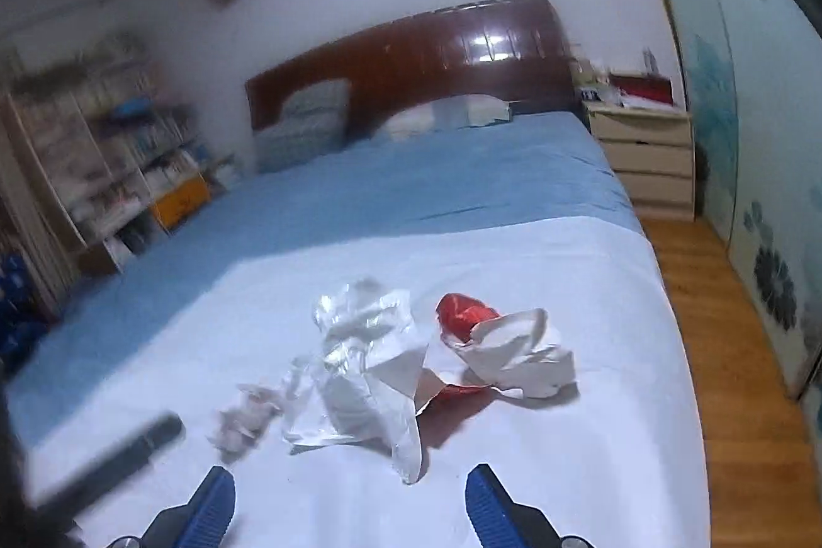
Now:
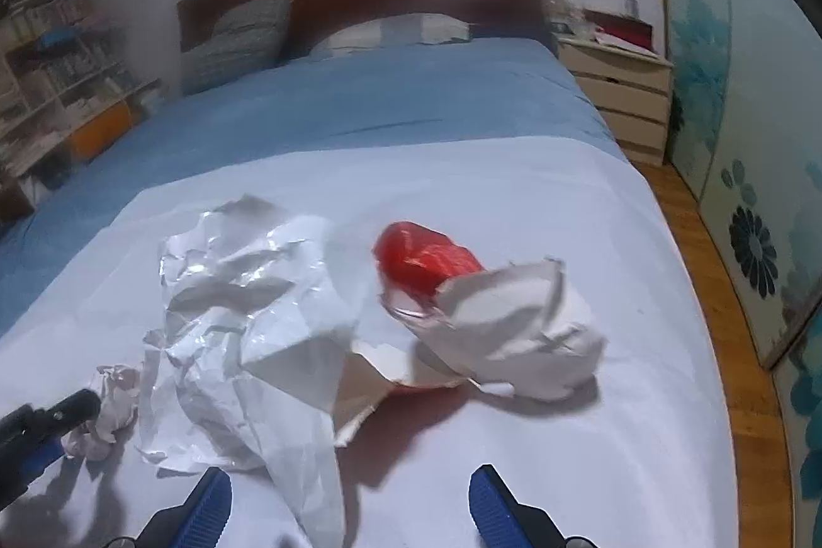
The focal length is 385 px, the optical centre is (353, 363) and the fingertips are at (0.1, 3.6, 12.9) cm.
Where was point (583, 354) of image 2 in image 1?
[557, 361]
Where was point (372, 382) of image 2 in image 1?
[435, 384]
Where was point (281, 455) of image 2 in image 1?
[388, 414]
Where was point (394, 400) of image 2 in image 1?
[446, 398]
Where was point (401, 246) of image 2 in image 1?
[452, 308]
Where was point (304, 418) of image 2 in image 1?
[399, 399]
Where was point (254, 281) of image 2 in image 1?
[373, 324]
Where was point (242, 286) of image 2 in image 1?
[367, 327]
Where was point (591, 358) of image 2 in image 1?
[564, 365]
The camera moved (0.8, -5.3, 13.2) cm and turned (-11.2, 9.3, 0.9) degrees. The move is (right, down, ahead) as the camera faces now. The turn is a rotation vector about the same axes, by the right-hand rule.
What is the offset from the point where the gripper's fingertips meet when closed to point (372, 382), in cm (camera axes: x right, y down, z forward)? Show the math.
In image 1: (435, 384)
Lens distortion: small
With the camera's turn undone = (435, 384) rotated by (11.2, -9.3, -0.9) degrees = (371, 308)
Parallax in y = 308 - 382 = -74 px
Pixels from centre = 308 - 363 = -55 px
Depth = (focal length · move down - pixels from centre · move ahead) / parallax = (385 · (-5.3) - (-55) · 13.2) / (-74) = (-2040.5 - (-726)) / (-74) = -1314.5 / (-74) = 17.8 cm
Right of the camera = (x - centre x) · depth / focal length = (372 - 353) · 17.8 / 385 = 0.9 cm
Down from the camera = (y - centre y) · depth / focal length = (382 - 363) · 17.8 / 385 = 0.9 cm
Offset = (right, down, depth) - fingertips = (0.9, 0.9, 17.8) - (0.1, 3.6, 12.9) = (0.8, -2.7, 4.9) cm
Is that point where the fingertips would close? no
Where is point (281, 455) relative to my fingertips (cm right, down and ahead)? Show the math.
In image 1: (388, 414)
Lens distortion: small
With the camera's turn undone = (388, 414) rotated by (11.2, -9.3, -0.9) degrees = (325, 338)
Parallax in y = 338 - 455 = -117 px
Pixels from centre = 338 - 363 = -25 px
Depth = (focal length · move down - pixels from centre · move ahead) / parallax = (385 · (-5.3) - (-25) · 13.2) / (-117) = (-2040.5 - (-330)) / (-117) = -1710.5 / (-117) = 14.6 cm
Right of the camera = (x - centre x) · depth / focal length = (281 - 353) · 14.6 / 385 = -2.7 cm
Down from the camera = (y - centre y) · depth / focal length = (455 - 363) · 14.6 / 385 = 3.5 cm
Offset = (right, down, depth) - fingertips = (-2.7, 3.5, 14.6) - (0.1, 3.6, 12.9) = (-2.8, -0.1, 1.7) cm
Is that point where the fingertips would close? no
